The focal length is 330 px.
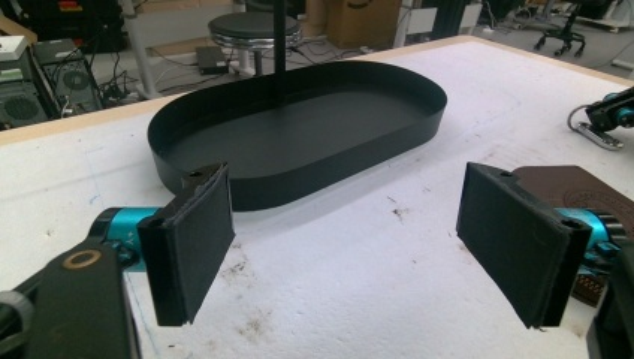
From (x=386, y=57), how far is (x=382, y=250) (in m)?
0.40

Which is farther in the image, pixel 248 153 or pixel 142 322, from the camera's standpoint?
pixel 248 153

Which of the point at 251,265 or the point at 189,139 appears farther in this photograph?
the point at 189,139

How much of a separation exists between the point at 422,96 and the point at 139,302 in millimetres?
336

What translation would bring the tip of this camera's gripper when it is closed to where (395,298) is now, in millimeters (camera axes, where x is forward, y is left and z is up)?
(72, -35, -61)

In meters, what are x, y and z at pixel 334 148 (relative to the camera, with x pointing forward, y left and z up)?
(0.301, -0.016, 0.028)

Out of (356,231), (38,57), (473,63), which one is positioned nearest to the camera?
(356,231)

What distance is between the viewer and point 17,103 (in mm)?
1092

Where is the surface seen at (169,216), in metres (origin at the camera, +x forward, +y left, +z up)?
(0.072, 0.033, -0.008)

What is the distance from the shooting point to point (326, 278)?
19.3cm

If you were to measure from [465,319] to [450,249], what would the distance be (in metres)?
0.05

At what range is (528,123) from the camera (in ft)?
1.19

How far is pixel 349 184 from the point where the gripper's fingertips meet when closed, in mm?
150

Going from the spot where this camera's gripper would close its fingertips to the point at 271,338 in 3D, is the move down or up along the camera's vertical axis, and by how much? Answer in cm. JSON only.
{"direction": "down", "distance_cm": 7.3}

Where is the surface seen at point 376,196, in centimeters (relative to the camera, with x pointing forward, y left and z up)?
(25.4, -4.6, -1.3)

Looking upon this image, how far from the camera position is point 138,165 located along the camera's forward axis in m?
0.27

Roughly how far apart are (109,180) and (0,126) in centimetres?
125.0

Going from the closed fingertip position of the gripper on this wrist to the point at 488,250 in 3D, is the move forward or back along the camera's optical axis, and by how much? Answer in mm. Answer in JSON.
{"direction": "back", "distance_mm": 23}

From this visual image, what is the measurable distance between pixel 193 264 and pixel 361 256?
145mm

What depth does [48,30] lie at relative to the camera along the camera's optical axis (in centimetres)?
207.5

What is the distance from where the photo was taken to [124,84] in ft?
5.75

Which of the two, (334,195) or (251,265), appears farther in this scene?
(334,195)

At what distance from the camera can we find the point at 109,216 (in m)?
0.08

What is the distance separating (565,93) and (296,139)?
39.1cm

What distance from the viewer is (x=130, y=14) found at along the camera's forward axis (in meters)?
1.41

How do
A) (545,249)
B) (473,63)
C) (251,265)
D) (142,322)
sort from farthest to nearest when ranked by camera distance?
(473,63) > (251,265) > (142,322) > (545,249)

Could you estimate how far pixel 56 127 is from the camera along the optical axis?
0.31 metres
